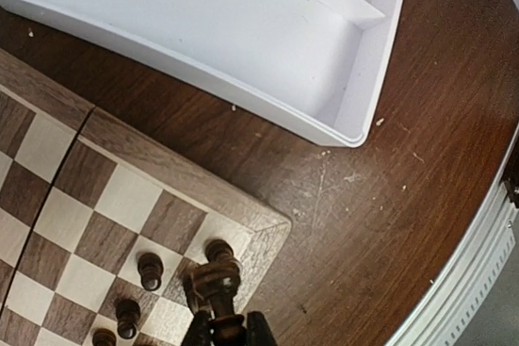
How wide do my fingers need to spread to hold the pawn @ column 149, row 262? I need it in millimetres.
13

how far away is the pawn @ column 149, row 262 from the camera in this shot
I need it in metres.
0.173

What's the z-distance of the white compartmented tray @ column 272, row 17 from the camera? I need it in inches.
8.3

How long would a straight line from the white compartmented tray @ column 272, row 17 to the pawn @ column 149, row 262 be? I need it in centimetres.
18.3

